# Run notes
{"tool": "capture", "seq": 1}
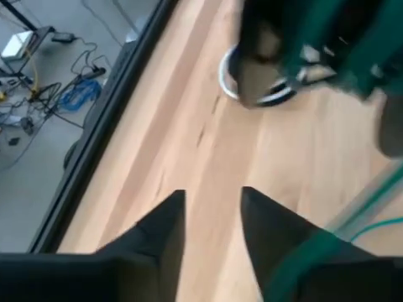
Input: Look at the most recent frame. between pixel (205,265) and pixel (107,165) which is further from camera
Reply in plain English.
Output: That's pixel (107,165).
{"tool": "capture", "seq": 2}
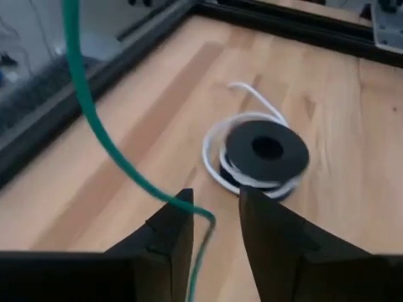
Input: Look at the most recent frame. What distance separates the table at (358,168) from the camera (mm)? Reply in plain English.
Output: Roughly 261 mm.
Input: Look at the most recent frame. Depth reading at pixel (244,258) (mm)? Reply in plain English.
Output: Around 193 mm.
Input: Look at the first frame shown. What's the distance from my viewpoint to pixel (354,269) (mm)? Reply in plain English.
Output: 45 mm, roughly.
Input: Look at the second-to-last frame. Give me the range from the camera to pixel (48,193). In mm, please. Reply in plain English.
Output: Its depth is about 1510 mm.
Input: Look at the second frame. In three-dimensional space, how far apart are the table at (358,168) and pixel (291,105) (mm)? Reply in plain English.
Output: Roughly 99 mm in a straight line.
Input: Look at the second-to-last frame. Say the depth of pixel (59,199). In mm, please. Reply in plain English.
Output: About 291 mm from the camera.
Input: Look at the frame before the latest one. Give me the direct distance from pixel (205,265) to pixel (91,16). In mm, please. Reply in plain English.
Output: I'd say 2670 mm.
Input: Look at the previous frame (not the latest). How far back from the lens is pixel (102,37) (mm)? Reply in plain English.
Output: Somewhere near 2092 mm.
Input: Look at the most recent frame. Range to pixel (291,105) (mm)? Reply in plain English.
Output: Its depth is about 316 mm.
